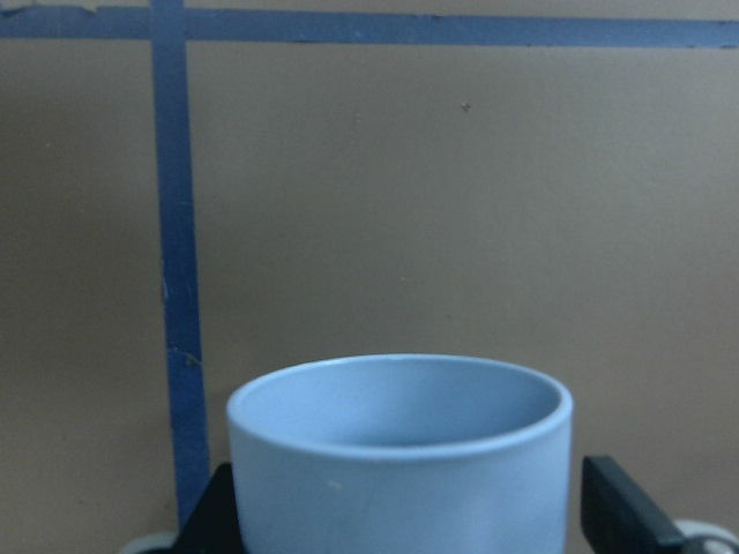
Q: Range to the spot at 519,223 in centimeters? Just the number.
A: 17.5
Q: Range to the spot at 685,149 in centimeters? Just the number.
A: 18.6
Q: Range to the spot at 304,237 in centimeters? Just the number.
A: 16.4
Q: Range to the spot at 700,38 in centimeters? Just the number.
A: 18.8
